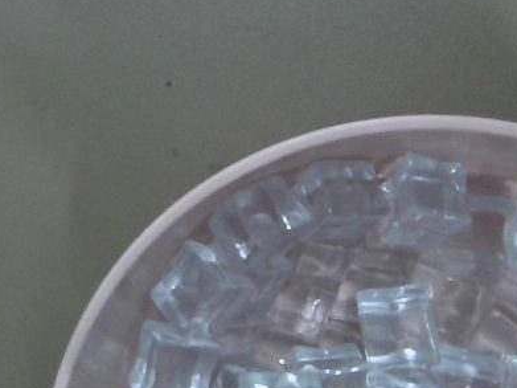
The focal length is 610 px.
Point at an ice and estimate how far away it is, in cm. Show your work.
Position in the image: (397, 314)
Endpoints: (361, 330), (434, 322)
Size in the image = √((434 - 361)² + (330 - 322)²) = 73 px
Physical size ≈ 2.4 cm
Depth = focal length × physical size / size in the image = 610 × 2.4 / 73 = 20.1 cm
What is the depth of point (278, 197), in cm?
19.8
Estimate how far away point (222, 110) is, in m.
0.252
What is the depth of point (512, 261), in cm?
19.2
